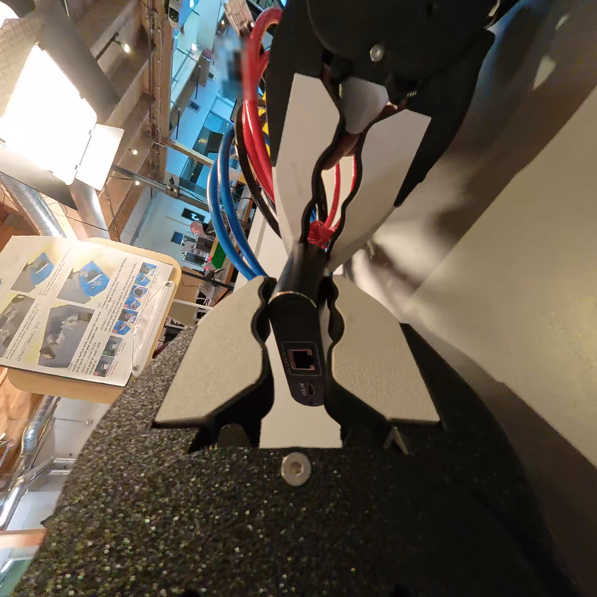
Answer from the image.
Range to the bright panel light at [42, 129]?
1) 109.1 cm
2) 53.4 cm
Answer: 2) 53.4 cm
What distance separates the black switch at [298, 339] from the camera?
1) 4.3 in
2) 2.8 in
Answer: 1) 4.3 in
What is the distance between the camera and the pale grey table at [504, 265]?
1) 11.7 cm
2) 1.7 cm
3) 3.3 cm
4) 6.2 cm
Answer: 1) 11.7 cm
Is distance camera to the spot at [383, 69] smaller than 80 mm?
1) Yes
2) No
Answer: 2) No
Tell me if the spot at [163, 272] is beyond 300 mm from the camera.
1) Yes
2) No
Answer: 1) Yes
